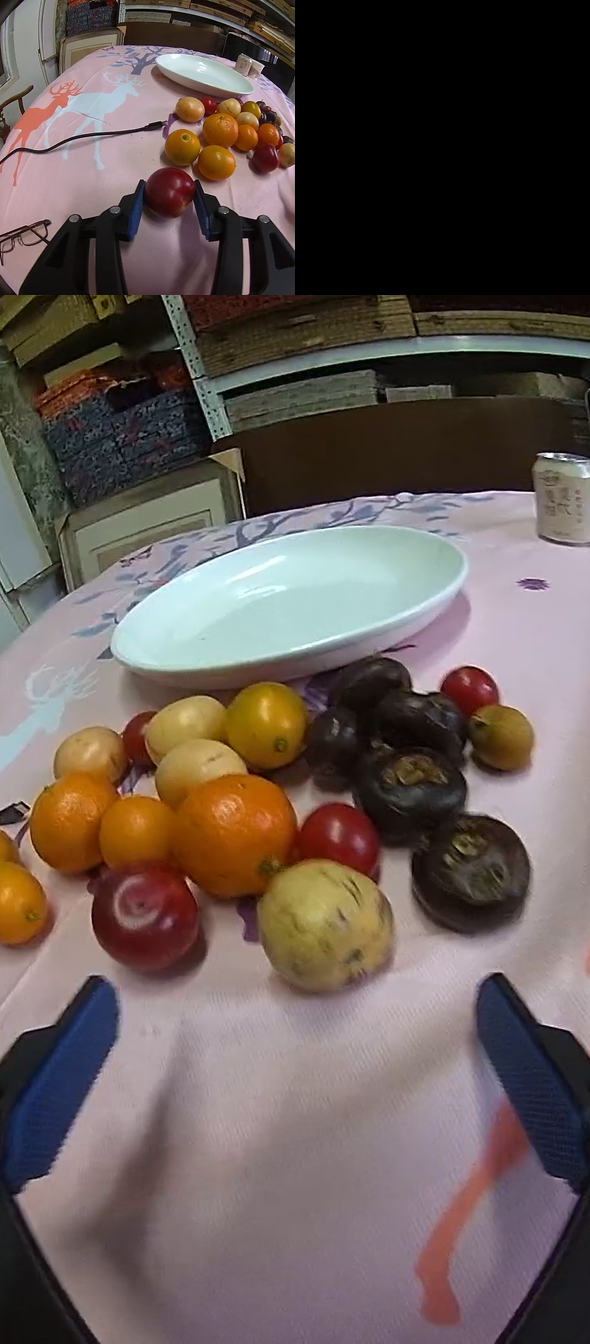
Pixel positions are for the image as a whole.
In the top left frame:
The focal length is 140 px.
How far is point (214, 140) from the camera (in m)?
0.16
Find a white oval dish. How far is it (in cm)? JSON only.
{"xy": [239, 87], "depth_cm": 31.6}
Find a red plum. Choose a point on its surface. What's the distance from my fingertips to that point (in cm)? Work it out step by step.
Where the fingertips would meet: at (168, 186), depth ≈ 13.1 cm
Red plum: at (169, 194), depth ≈ 9.3 cm
Forward = object depth - fingertip depth = 9.3 - 13.1 = -3.8 cm
Right of the fingertips ≈ 0.1 cm
Down from the fingertips ≈ -0.4 cm
Total distance = √(forward² + right² + down²) = √((-3.8)² + 0.1² + (-0.4)²) = 3.8 cm
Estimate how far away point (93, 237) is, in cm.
6.1
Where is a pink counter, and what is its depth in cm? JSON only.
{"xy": [80, 181], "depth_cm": 11.9}
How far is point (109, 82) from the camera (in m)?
0.24
